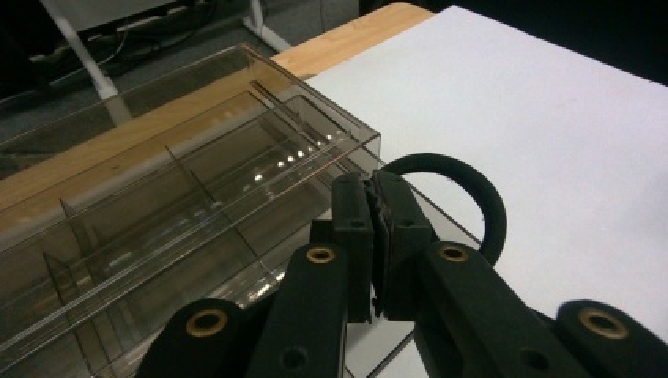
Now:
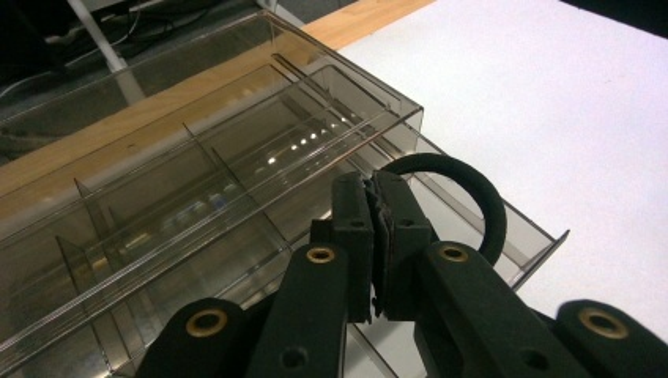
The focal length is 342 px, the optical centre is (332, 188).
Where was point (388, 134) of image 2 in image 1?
[351, 156]
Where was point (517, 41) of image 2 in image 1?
[481, 67]
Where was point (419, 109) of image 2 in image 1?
[377, 135]
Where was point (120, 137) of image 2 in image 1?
[105, 160]
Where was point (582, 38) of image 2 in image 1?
[539, 65]
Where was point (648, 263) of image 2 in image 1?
[593, 271]
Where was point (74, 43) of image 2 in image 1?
[60, 62]
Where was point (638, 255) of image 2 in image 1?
[585, 264]
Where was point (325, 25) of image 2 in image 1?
[305, 51]
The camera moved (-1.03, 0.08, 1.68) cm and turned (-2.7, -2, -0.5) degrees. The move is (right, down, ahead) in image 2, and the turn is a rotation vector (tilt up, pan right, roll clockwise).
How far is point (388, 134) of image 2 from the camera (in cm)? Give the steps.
Same point in image 1: (351, 156)
Lens distortion: small
Without the rotation = (351, 156) rotated by (2.7, 2, 0.5) degrees = (363, 140)
Disparity in x = 363 - 388 = -25 px
Pixels from centre = 363 - 332 = 31 px
Depth = (focal length · move right - pixels from centre · move ahead) / disparity = (342 · (-1.03) - 31 · 1.68) / (-25) = (-352.26 - 52.08) / (-25) = -404.34 / (-25) = 16.2 cm
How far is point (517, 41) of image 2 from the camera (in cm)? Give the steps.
Same point in image 1: (481, 67)
Lens distortion: small
Without the rotation = (481, 67) rotated by (2.7, 2, 0.5) degrees = (499, 48)
Disparity in x = 499 - 517 = -18 px
Pixels from centre = 499 - 332 = 167 px
Depth = (focal length · move right - pixels from centre · move ahead) / disparity = (342 · (-1.03) - 167 · 1.68) / (-18) = (-352.26 - 280.56) / (-18) = -632.82 / (-18) = 35.2 cm
